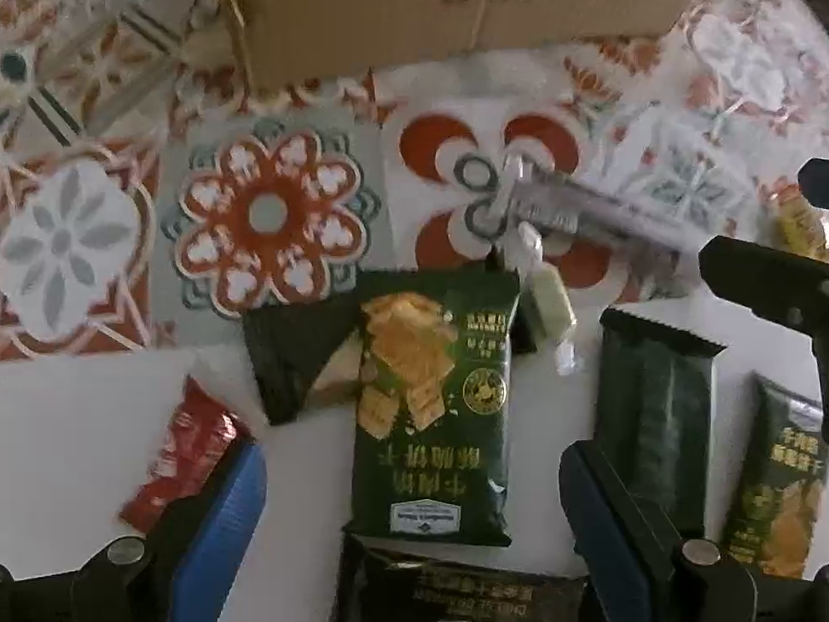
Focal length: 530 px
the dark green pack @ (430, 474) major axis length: 8.4 cm
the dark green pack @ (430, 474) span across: 4.4 cm
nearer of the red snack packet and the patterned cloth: the red snack packet
